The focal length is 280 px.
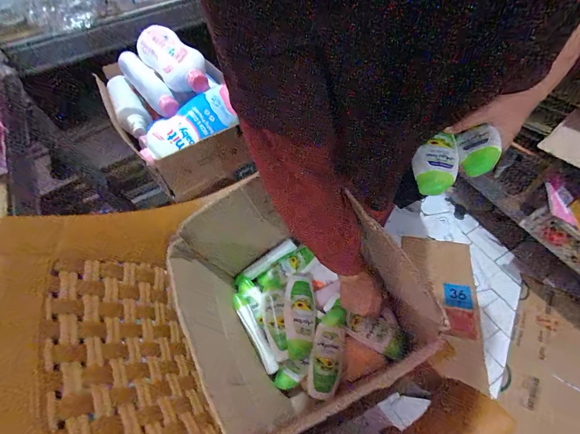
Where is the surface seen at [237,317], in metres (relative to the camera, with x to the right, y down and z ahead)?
(-0.108, 0.209, 0.579)

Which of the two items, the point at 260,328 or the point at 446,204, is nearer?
the point at 260,328

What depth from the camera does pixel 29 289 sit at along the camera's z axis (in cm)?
33.6

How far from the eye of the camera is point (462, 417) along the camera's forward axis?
1.308 feet

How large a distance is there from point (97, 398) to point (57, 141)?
0.695 meters

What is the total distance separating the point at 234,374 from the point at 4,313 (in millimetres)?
350

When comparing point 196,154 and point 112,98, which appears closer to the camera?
point 196,154

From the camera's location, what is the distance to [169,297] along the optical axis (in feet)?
1.679

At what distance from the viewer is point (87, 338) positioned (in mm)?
360

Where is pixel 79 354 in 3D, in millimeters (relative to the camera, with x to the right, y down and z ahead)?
(-252, 166, 341)

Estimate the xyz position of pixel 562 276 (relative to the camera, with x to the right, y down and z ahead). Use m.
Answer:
(1.016, 0.221, 1.020)

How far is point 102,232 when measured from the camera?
467 mm

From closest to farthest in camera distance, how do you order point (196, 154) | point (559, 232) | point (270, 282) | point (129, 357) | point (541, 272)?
point (129, 357)
point (196, 154)
point (270, 282)
point (559, 232)
point (541, 272)

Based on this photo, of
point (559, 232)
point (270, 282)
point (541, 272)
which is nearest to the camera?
point (270, 282)

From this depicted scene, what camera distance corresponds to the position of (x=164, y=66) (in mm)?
587

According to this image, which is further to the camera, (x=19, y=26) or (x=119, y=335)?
(x=19, y=26)

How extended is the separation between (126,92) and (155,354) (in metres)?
0.572

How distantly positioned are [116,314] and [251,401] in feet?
0.922

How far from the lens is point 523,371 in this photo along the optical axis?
0.914m

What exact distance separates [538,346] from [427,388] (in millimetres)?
819

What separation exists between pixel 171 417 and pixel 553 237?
107.1 centimetres

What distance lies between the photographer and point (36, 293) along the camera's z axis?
1.103ft

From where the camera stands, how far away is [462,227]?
47.34 inches
